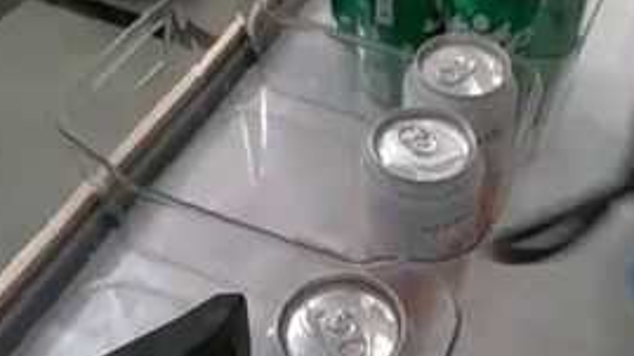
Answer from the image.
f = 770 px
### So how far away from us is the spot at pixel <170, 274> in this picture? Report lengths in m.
0.507

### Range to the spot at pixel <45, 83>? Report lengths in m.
2.020

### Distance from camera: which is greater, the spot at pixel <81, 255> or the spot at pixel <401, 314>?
spot at pixel <81, 255>

